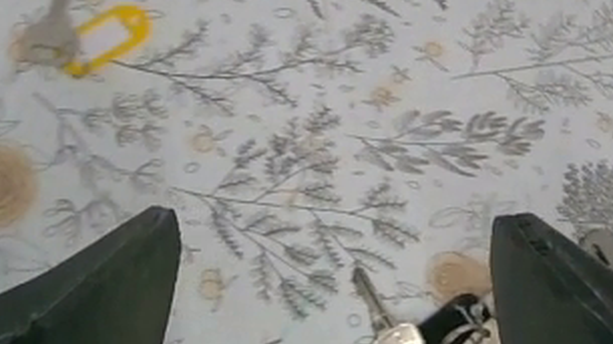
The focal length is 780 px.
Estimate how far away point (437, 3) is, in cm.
43.2
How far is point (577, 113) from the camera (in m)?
0.436
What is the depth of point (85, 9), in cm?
37.6
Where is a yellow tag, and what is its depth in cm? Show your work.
Pixel: (115, 31)
Opposite edges: (79, 52), (148, 14)
Apparent span = √((148 - 79)² + (52 - 14)²) = 79 px
Actual span ≈ 3.8 cm
Depth = focal length · actual span / apparent span = 780 · 3.8 / 79 = 37.5 cm
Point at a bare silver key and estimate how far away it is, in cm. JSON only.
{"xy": [49, 43], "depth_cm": 36.6}
